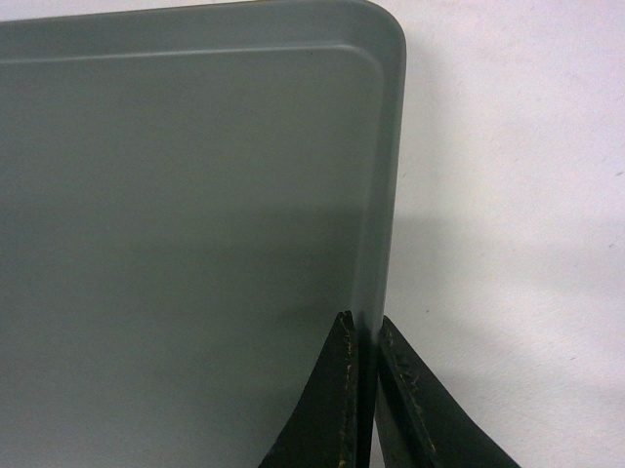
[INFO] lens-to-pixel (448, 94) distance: 16.6 centimeters.
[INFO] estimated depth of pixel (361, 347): 9.3 centimeters.
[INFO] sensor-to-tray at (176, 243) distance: 12.7 centimeters.
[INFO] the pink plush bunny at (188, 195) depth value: Not in view.
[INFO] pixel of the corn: Not in view.
